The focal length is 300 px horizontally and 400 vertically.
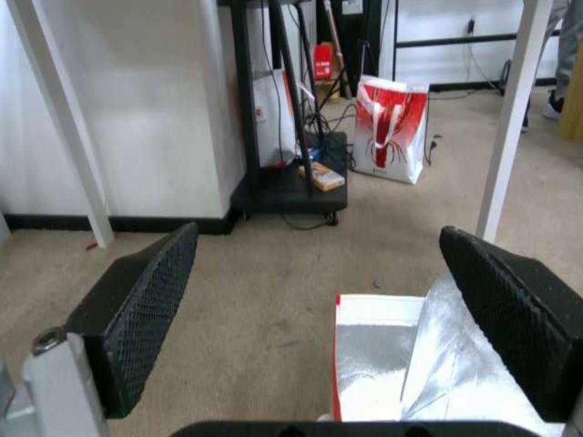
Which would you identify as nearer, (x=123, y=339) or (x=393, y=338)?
(x=123, y=339)

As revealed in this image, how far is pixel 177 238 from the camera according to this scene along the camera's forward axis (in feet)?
0.33

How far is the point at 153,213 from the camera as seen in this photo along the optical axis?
3.436 ft

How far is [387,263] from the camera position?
0.86 metres

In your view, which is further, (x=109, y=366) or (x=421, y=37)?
(x=421, y=37)

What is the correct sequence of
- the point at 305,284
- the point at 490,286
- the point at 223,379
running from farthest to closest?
the point at 305,284 > the point at 223,379 > the point at 490,286

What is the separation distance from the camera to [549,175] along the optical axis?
121.7 cm

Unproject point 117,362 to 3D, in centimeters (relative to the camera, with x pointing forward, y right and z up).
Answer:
(6.7, -4.0, -2.4)

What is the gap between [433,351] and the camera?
1.032 feet

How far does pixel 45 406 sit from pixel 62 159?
4.096 feet

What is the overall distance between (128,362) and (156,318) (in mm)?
13

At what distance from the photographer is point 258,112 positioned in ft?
3.45

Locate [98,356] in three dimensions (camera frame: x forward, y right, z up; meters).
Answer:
(0.064, -0.043, -0.022)

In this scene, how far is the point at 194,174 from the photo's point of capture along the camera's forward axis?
96.4 cm

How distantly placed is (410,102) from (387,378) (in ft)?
3.28

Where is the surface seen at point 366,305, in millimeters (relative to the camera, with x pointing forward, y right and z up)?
(293, 73, -64)

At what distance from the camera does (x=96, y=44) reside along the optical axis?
85.8cm

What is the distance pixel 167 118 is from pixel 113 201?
13.82 inches

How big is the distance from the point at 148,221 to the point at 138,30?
0.47 metres

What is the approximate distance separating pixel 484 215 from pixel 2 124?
1551 millimetres

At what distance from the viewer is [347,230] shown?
995 mm

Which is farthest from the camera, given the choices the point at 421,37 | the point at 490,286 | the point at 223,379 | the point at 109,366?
the point at 421,37

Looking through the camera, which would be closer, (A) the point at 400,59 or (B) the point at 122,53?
(B) the point at 122,53
